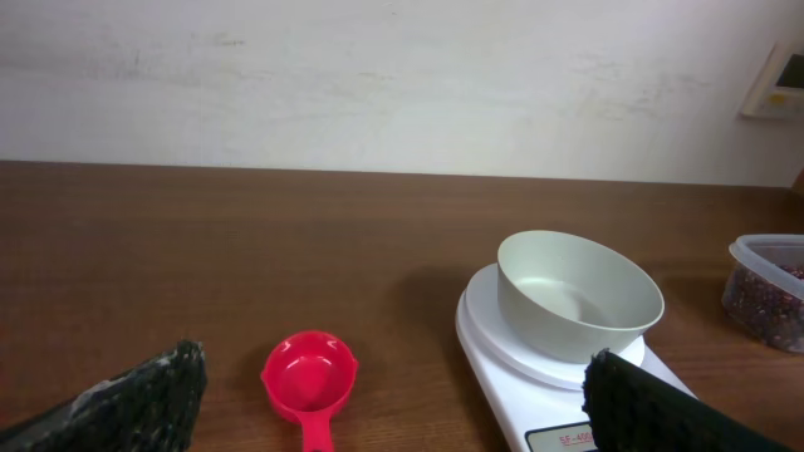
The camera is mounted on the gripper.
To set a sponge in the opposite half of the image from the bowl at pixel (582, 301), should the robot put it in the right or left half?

left

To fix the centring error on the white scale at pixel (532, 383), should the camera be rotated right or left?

right

